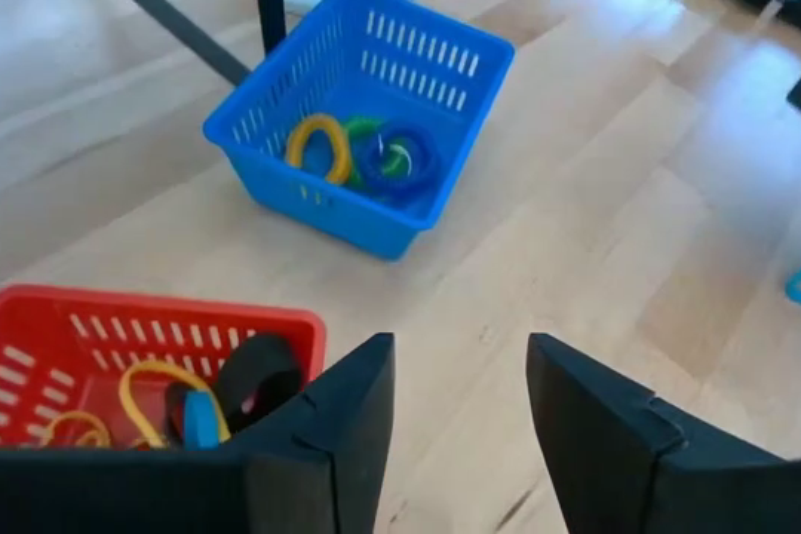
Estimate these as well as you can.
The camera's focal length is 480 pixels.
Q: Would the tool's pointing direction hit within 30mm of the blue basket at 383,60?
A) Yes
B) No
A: B
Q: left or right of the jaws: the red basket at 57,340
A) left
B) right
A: A
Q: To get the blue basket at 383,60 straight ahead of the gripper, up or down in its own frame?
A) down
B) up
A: B
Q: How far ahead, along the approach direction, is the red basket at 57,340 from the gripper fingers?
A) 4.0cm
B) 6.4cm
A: B
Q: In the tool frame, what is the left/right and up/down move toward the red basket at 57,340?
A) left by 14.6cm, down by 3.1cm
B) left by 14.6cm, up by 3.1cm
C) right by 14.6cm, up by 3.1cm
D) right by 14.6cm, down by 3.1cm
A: A
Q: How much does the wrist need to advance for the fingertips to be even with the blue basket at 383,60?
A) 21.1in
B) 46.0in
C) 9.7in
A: C
